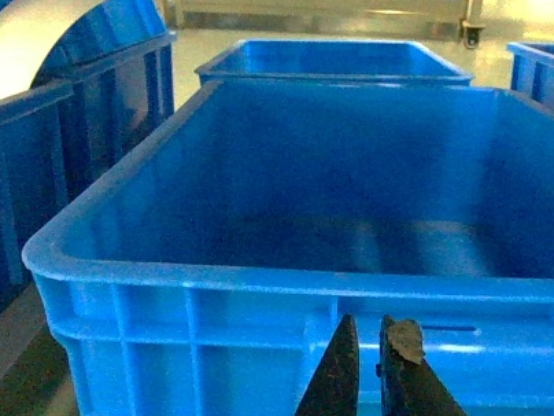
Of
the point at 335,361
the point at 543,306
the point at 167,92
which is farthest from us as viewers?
the point at 167,92

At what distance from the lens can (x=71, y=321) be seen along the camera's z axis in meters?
0.212

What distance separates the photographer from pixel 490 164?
0.571 m

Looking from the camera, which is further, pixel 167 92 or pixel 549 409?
pixel 167 92

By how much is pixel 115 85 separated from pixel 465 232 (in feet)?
1.525

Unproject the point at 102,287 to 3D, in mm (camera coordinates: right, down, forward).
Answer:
(-61, 28, 201)

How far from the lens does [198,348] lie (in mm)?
205

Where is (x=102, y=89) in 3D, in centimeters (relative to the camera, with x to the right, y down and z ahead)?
(-21.1, -14.4, 69.3)

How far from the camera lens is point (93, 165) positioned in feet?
2.185

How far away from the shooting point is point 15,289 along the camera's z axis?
497 millimetres

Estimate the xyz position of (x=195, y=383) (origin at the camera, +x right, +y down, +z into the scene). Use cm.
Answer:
(-3.0, 6.6, 21.0)

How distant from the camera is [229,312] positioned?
200 millimetres

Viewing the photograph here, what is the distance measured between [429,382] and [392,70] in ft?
3.101

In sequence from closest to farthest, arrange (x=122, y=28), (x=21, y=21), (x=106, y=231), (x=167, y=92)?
(x=106, y=231)
(x=21, y=21)
(x=122, y=28)
(x=167, y=92)

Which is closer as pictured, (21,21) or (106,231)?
(106,231)

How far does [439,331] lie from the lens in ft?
0.633

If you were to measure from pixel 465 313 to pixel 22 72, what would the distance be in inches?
18.38

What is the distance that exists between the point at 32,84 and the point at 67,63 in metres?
0.086

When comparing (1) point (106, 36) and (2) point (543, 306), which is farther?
(1) point (106, 36)

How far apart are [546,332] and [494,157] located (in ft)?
1.345

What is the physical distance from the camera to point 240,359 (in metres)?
0.210

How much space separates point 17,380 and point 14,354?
0.019m

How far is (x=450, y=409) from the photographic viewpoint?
75mm
